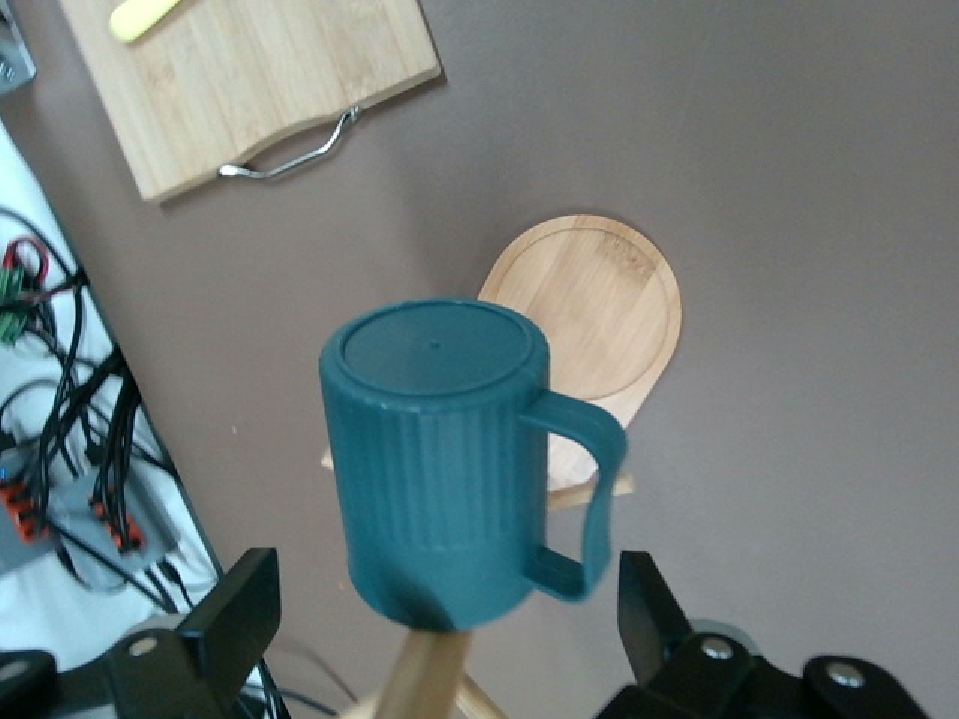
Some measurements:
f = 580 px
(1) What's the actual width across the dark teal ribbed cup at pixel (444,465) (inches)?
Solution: 3.8 inches.
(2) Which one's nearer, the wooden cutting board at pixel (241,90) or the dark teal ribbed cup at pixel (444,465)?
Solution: The dark teal ribbed cup.
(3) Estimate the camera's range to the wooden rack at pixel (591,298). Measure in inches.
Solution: 15.9 inches.
